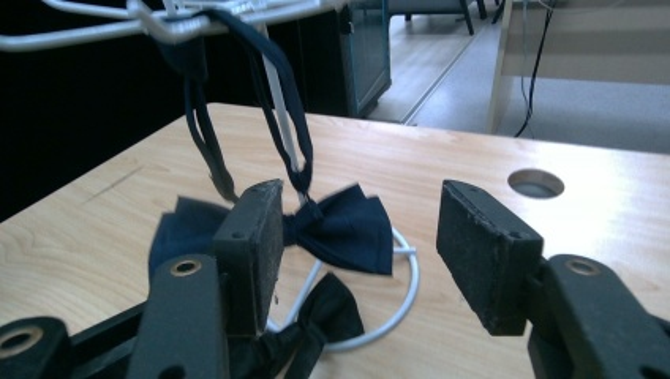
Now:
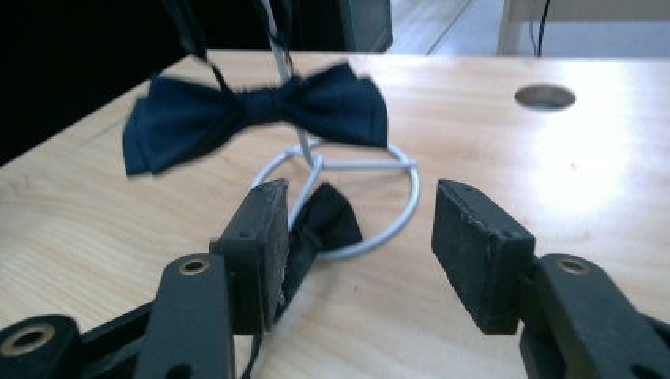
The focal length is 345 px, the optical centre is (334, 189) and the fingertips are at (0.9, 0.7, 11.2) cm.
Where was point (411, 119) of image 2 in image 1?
[410, 198]
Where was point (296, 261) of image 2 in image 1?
[303, 359]
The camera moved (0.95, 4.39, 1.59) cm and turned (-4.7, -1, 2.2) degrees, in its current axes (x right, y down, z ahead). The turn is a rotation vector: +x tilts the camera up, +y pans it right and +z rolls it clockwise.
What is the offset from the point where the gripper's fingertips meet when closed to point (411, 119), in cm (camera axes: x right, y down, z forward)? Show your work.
In image 1: (410, 198)
Lens distortion: small
Corrected for the turn = (410, 198) rotated by (4.7, 1, -2.2) degrees = (416, 167)
Shift in y = 167 − 119 = 48 px
Pixels from centre = 167 − 189 = -22 px
Depth = (focal length × move down − pixels from centre × move ahead) ÷ shift = (345 × 4.39 − (-22) × 1.59) ÷ 48 = (1514.55 − (-34.98)) ÷ 48 = 1549.53 ÷ 48 = 32.3 cm
Right of the camera = (x − centre x) × depth ÷ focal length = (411 − 334) × 32.3 ÷ 345 = 7.2 cm
Down from the camera = (y − centre y) × depth ÷ focal length = (119 − 189) × 32.3 ÷ 345 = -6.6 cm
From the fingertips = (right, down, depth) − fingertips = (7.2, -6.6, 32.3) − (0.9, 0.7, 11.2) = (6.3, -7.3, 21.1) cm
Would closing now pinch that exact spot? no
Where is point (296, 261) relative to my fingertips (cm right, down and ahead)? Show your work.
In image 1: (303, 359)
Lens distortion: small
Corrected for the turn = (303, 359) rotated by (4.7, 1, -2.2) degrees = (316, 326)
Shift in y = 326 − 261 = 65 px
Pixels from centre = 326 − 189 = 137 px
Depth = (focal length × move down − pixels from centre × move ahead) ÷ shift = (345 × 4.39 − 137 × 1.59) ÷ 65 = (1514.55 − 217.83) ÷ 65 = 1296.72 ÷ 65 = 19.9 cm
Right of the camera = (x − centre x) × depth ÷ focal length = (296 − 334) × 19.9 ÷ 345 = -2.2 cm
Down from the camera = (y − centre y) × depth ÷ focal length = (261 − 189) × 19.9 ÷ 345 = 4.2 cm
From the fingertips = (right, down, depth) − fingertips = (-2.2, 4.2, 19.9) − (0.9, 0.7, 11.2) = (-3.1, 3.5, 8.7) cm
Would closing now pinch that exact spot? no
